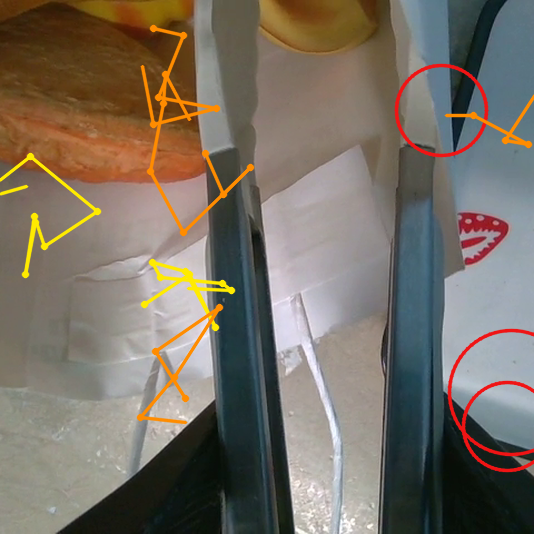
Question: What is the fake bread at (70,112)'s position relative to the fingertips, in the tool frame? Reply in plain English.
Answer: Approximately 100 mm to the left, 48 mm up and 102 mm forward.

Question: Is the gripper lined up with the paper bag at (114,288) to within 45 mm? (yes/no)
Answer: No.

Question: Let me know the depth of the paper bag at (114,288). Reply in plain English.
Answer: Maybe 189 mm.

